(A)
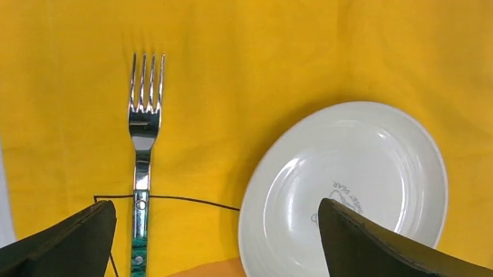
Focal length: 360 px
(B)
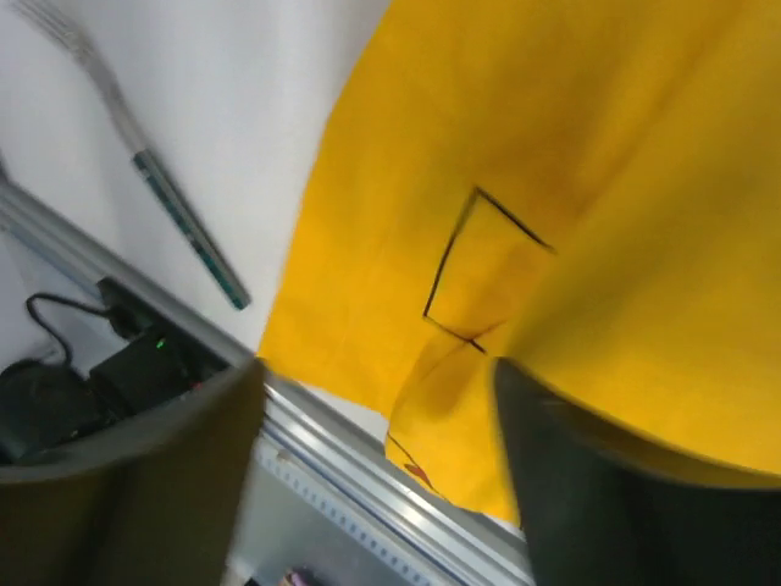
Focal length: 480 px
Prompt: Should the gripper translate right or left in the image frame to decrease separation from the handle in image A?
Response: left

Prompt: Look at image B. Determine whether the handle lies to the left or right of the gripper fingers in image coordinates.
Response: left

